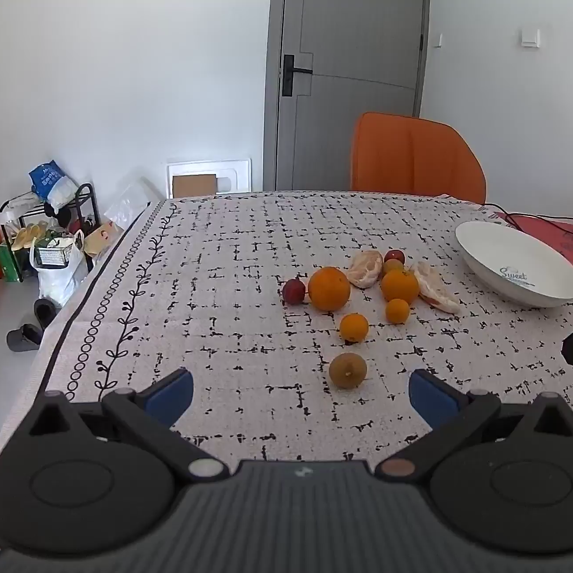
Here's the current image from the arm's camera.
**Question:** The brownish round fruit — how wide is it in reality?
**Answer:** 2.9 centimetres

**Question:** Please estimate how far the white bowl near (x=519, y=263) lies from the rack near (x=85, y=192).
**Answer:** 197.3 centimetres

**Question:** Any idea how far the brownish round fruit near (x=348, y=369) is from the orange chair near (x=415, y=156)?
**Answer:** 85.2 centimetres

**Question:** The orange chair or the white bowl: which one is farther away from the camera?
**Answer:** the orange chair

